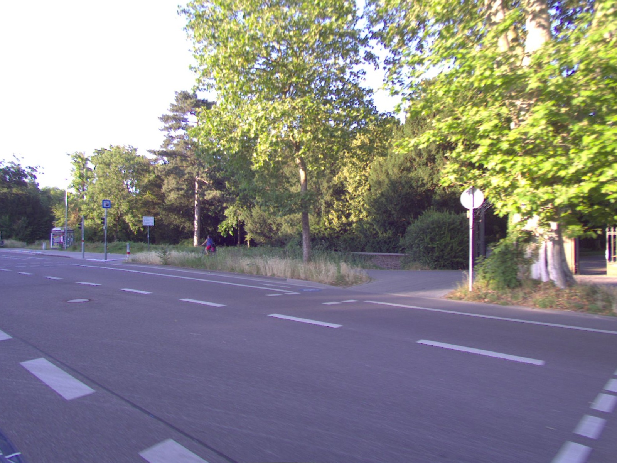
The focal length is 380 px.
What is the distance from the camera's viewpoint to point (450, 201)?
27923mm

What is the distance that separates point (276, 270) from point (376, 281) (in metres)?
3.91

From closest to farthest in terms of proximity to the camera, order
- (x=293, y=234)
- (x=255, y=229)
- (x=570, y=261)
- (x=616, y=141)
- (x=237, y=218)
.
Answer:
(x=616, y=141) → (x=570, y=261) → (x=293, y=234) → (x=255, y=229) → (x=237, y=218)

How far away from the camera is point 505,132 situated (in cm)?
975

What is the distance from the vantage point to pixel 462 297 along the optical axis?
1082 centimetres

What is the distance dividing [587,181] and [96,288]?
13210mm

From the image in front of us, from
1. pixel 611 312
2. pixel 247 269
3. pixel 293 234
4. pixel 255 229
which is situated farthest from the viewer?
pixel 255 229

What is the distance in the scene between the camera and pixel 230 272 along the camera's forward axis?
55.6 feet

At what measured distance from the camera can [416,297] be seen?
11355mm

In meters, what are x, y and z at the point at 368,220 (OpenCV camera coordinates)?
(5.77, -1.04, 37.83)

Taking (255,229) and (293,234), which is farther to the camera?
(255,229)

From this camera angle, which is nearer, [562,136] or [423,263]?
[562,136]

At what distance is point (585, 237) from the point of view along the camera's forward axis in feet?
32.6

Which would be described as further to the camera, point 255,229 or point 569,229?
point 255,229

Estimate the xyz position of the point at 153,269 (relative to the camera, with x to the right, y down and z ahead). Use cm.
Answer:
(-814, 192, 1972)

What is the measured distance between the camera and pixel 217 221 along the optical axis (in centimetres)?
7506

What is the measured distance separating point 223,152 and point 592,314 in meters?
12.9

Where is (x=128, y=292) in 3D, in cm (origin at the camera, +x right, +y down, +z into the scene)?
(-518, 169, 1078)

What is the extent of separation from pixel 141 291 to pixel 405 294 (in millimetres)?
7872

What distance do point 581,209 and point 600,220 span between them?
62 cm

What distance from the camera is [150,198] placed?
3049 inches

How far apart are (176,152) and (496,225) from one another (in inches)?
1909

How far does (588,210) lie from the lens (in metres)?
11.0
